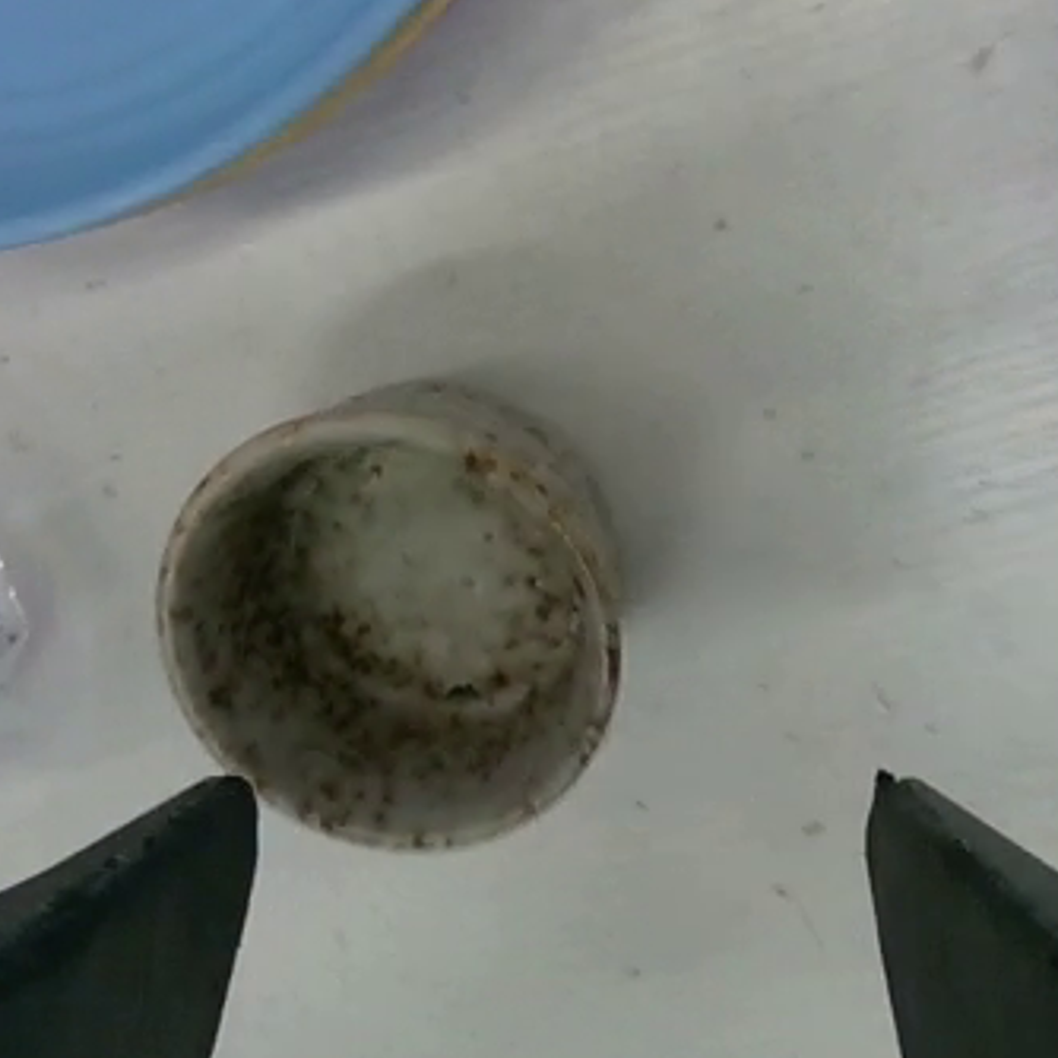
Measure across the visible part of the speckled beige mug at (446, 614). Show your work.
Physical size ≈ 7.1 cm
Edge pixels: (159, 614), (619, 614)
Size in pixels = 619 - 159 = 460 px
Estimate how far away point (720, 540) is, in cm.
21.3
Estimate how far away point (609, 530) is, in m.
0.210
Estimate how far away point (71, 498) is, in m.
0.224
